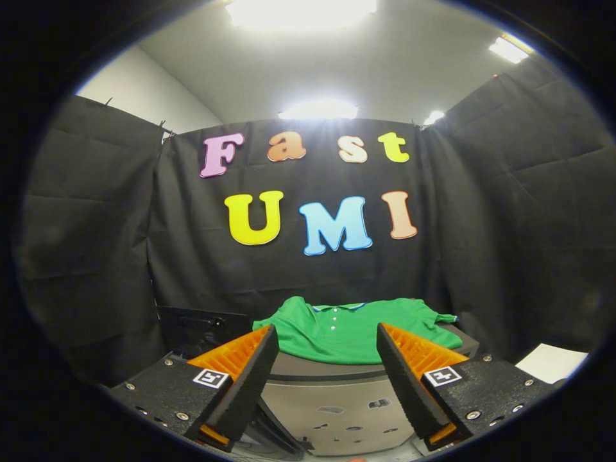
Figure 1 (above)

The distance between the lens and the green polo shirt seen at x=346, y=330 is 0.36 m.
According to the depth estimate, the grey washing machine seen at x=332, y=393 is 0.22 m from the camera.
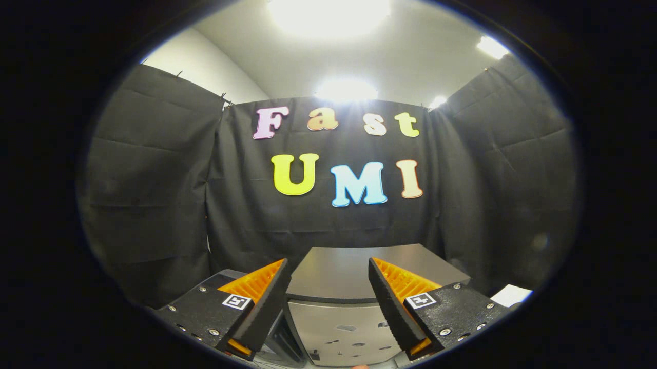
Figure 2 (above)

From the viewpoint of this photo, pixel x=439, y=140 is 1.02 m away.
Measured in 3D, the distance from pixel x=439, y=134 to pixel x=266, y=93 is 2.58 m.
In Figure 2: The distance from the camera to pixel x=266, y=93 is 2.13 m.
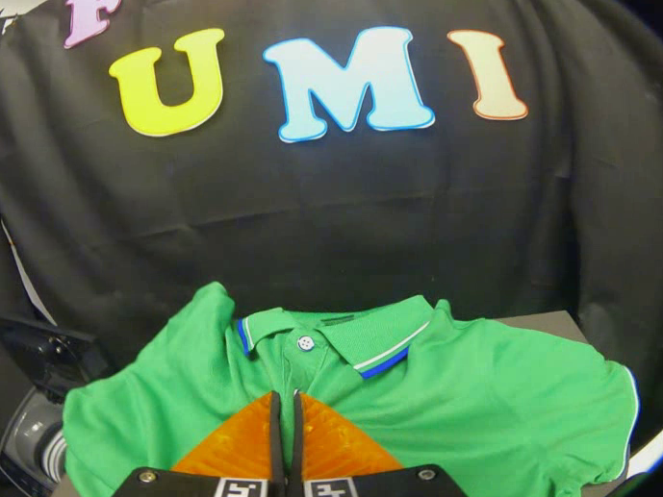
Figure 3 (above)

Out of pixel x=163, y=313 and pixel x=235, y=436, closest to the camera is pixel x=235, y=436.
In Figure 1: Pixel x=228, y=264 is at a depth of 1.03 m.
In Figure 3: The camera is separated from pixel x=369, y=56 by 0.58 m.
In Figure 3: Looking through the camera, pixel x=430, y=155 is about 0.66 m away.
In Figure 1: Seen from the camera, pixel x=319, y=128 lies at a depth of 1.19 m.
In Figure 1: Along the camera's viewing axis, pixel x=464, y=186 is 0.81 m out.
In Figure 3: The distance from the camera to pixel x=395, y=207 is 0.73 m.
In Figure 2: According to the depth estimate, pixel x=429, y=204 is 1.00 m from the camera.
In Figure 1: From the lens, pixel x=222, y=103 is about 1.97 m away.
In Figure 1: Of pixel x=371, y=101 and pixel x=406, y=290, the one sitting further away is pixel x=371, y=101.
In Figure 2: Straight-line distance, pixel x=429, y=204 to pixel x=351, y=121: 0.89 m.
